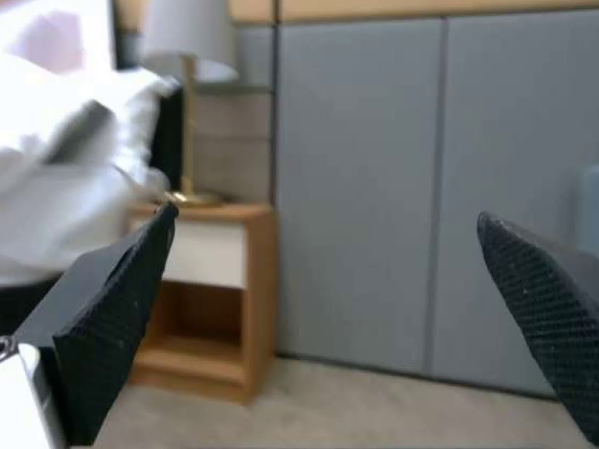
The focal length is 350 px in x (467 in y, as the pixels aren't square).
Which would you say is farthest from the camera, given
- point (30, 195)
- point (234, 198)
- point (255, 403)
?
point (234, 198)

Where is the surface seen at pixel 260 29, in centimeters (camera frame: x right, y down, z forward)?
(-13.6, -51.3, 123.0)

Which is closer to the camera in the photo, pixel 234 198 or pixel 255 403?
pixel 255 403

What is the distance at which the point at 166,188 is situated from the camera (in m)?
1.277

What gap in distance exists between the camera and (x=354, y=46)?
45.89 inches

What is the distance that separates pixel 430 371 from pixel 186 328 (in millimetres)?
884

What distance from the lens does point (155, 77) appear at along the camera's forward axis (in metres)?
1.255

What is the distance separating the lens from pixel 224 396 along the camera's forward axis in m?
1.037

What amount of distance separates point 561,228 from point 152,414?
1262 millimetres

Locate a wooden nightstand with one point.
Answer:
(203, 293)

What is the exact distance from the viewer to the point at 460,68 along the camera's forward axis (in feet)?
3.608

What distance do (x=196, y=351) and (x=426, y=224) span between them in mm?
821

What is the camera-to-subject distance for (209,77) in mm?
1230

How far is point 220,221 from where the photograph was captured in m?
0.984

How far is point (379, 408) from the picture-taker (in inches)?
40.39

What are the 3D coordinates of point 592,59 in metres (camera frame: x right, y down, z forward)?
(0.859, -0.362, 1.016)

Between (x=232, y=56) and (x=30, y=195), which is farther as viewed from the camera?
(x=232, y=56)

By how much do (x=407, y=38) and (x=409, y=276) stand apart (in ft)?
1.917
